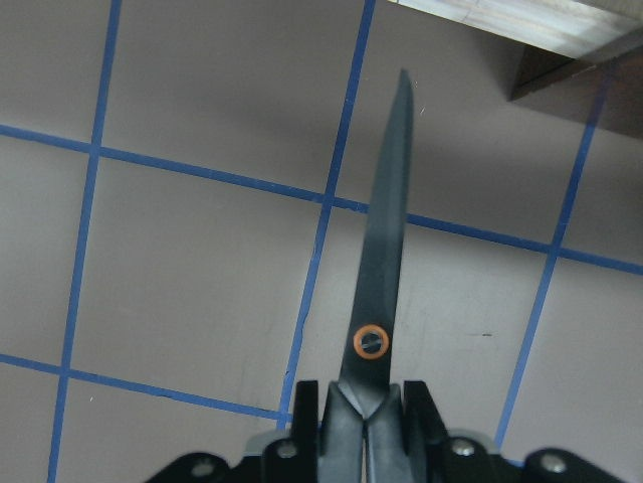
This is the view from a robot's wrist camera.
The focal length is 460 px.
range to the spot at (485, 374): 19.7 in
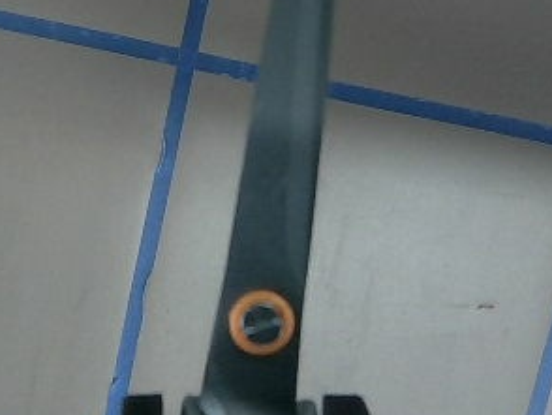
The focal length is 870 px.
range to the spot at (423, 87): 19.1 in
